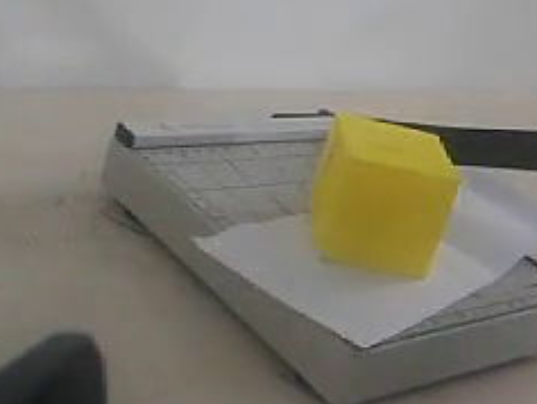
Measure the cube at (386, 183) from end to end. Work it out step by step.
Actual size ≈ 7.8 cm
Endpoints: (365, 267), (400, 128)
Apparent size = sqrt((400 - 365)^2 + (267 - 128)^2) = 143 px
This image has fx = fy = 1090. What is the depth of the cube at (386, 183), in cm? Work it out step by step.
Distance from the camera = focal length * actual size / apparent size = 1090 * 7.8 / 143 = 59.5 cm
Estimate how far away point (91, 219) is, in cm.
60.4
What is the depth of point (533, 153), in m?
0.64
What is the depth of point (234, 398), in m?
0.50
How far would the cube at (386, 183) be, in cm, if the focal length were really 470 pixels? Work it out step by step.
Distance from the camera = focal length * actual size / apparent size = 470 * 7.8 / 143 = 25.6 cm
